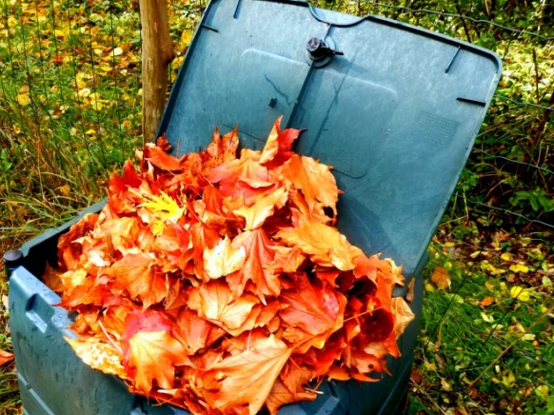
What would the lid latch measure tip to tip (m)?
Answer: 0.08m
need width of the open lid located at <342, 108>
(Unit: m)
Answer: 0.62m
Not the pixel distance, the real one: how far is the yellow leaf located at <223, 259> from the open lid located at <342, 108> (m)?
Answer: 0.46m
